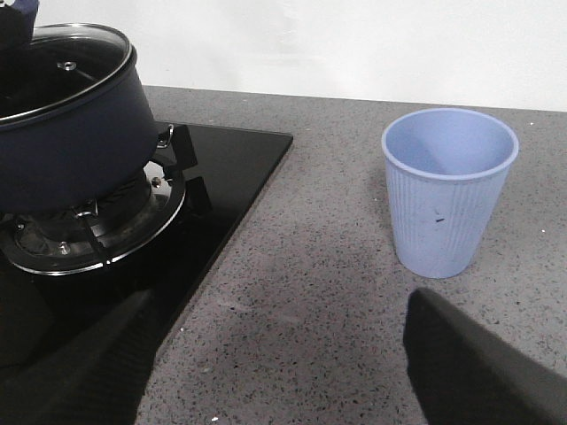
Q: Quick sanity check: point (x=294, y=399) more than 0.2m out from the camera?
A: yep
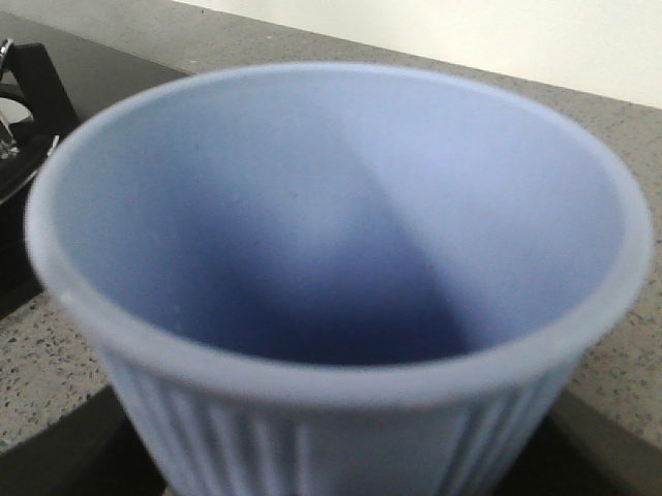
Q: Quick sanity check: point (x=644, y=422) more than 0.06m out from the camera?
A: yep
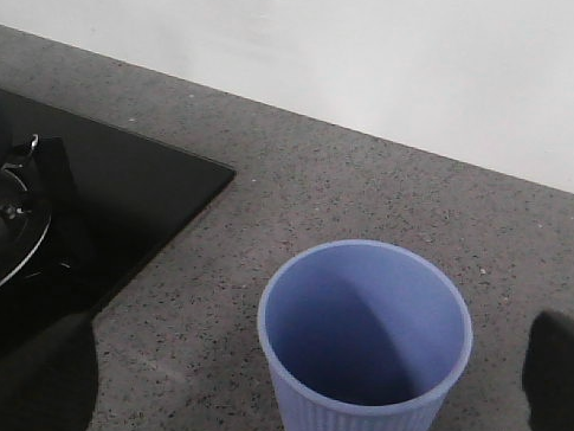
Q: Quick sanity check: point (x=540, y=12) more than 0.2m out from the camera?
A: yep
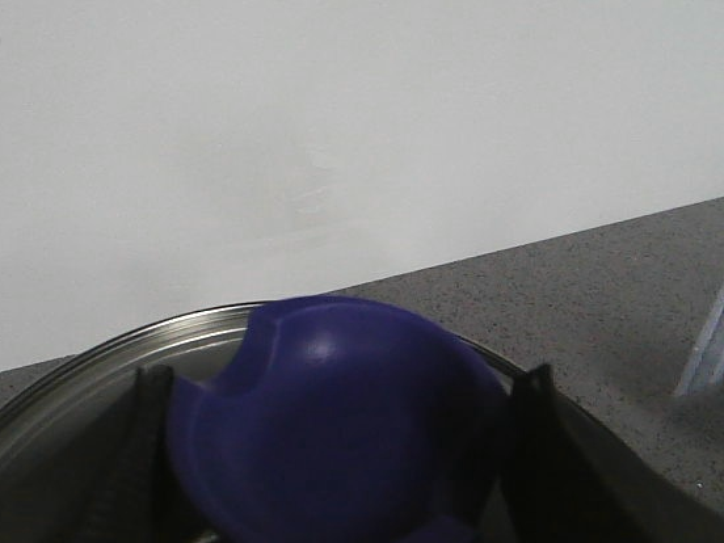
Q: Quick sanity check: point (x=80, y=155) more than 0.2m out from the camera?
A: yep
